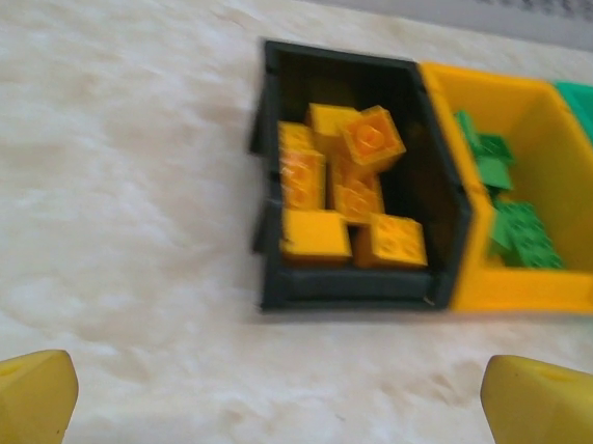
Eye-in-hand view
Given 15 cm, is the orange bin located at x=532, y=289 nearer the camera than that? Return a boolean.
False

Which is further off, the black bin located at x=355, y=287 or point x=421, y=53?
Point x=421, y=53

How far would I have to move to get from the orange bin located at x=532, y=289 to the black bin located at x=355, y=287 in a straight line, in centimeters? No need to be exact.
About 12 cm

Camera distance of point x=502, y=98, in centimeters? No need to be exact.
About 34 cm

